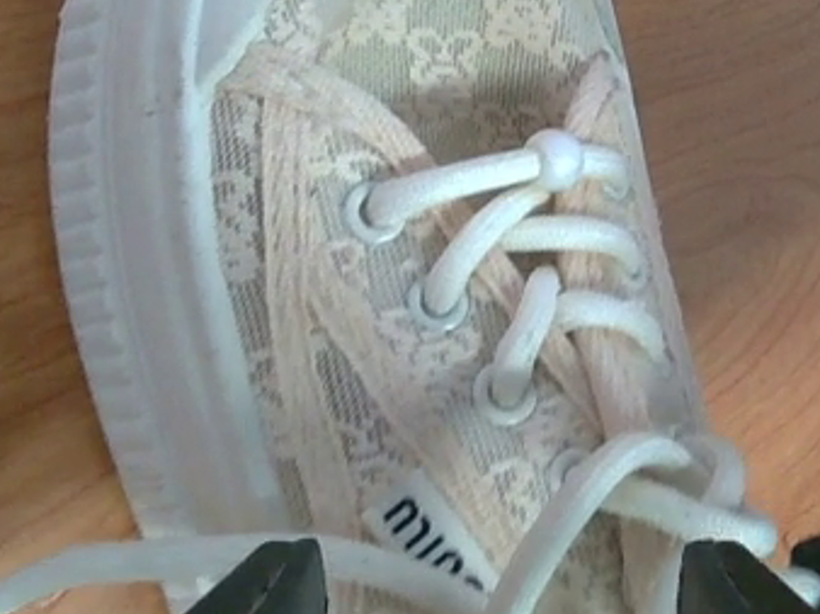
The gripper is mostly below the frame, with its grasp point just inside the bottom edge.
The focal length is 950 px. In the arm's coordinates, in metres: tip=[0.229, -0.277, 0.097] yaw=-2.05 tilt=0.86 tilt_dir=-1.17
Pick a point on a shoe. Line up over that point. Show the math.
Shoe: pixel (374, 311)
Going straight down, the gripper lands at: (352, 565)
Offset right in the picture ≈ 0.004 m
Offset up in the picture ≈ 0.034 m
Picture right, in the arm's axes = (cos(yaw), sin(yaw)) = (cos(-2.05), sin(-2.05)) = (-0.461, -0.887)
Picture up, in the arm's axes = (-sin(yaw), cos(yaw)) = (0.887, -0.461)
Move = offset right × picture right + offset up × picture up = 0.004 × (-0.461, -0.887) + 0.034 × (0.887, -0.461) = (0.028, -0.019) m
New position = tip + move = (0.229, -0.277) + (0.028, -0.019) = (0.257, -0.296) m
Length of the move = √(0.028² + (-0.019)²) = 0.034 m
Lined up already (within 0.02 m)? 0.034 ≥ 0.02, so no
